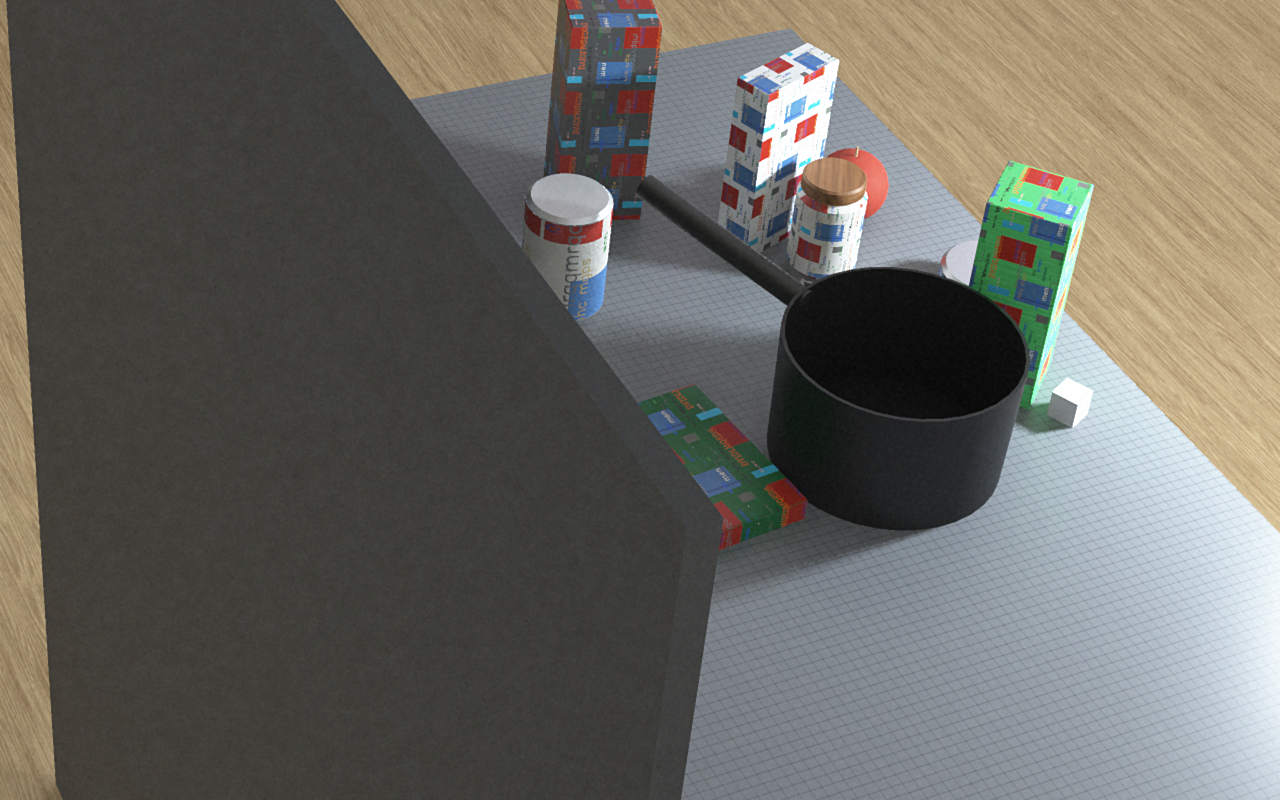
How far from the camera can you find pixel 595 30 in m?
2.288

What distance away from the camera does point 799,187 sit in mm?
2350

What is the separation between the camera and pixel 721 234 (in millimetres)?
2194

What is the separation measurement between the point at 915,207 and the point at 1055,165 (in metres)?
1.622

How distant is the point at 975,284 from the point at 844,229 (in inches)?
6.79

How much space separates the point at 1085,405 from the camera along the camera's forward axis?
2.250m

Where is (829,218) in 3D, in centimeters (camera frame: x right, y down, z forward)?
(16.5, -15.8, 233.0)

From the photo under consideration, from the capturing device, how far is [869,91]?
4164 millimetres

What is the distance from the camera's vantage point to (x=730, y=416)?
2218 mm

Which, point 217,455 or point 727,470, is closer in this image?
point 217,455

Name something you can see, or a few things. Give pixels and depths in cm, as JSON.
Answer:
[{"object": "box", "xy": [604, 95], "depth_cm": 233.2}, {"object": "pot", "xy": [883, 368], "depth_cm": 226.5}]

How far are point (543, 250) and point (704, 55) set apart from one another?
48.4 centimetres

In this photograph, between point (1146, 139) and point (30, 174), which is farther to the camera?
point (1146, 139)

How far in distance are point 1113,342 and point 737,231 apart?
145.4 cm

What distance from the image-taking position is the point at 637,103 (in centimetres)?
234.3

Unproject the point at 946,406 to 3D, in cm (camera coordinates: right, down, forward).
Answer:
(25.8, 0.5, 224.9)

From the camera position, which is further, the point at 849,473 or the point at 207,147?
the point at 849,473

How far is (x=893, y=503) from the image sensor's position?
2107 mm
